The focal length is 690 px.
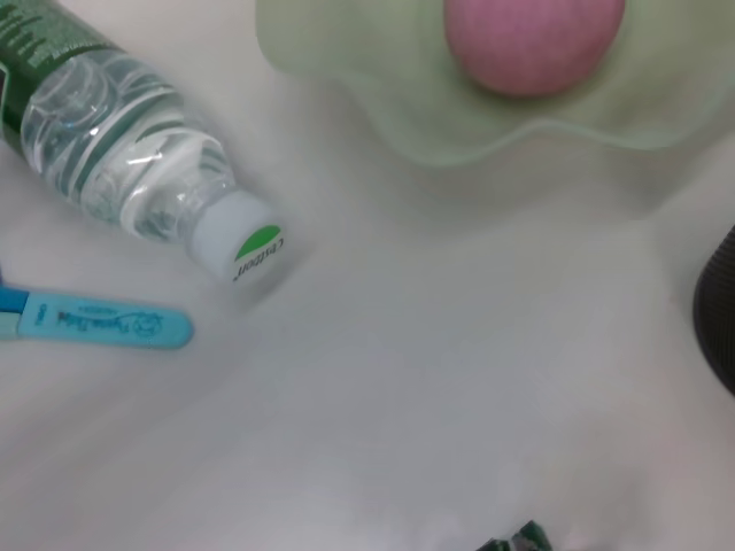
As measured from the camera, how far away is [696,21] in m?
0.277

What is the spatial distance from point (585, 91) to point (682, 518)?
0.540 ft

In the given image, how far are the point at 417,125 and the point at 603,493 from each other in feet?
0.513

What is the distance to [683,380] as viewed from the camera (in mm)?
238

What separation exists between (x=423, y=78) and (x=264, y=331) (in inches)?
5.01

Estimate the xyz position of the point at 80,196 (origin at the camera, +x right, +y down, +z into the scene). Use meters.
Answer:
(-0.108, -0.030, 0.257)

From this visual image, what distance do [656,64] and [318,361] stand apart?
17.9cm

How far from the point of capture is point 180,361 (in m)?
0.267

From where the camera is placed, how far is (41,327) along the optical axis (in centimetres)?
27.3

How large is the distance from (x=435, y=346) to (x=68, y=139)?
152 mm

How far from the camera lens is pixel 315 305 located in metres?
0.268

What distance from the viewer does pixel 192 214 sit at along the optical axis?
0.794ft

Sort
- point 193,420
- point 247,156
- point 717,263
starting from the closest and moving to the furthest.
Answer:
1. point 717,263
2. point 193,420
3. point 247,156

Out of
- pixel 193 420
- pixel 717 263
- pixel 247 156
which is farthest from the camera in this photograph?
pixel 247 156

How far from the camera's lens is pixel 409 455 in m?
0.241

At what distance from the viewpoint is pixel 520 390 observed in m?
0.244

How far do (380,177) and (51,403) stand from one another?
15.6 centimetres

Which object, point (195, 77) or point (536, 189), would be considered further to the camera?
point (195, 77)

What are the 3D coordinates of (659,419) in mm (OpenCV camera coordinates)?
(95, 47, 234)

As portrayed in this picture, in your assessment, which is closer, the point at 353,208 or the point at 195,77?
the point at 353,208

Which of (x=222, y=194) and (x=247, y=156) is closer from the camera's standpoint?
(x=222, y=194)

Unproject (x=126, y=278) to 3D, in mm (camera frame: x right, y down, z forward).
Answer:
(-101, 0, 286)

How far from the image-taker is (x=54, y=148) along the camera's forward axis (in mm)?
254
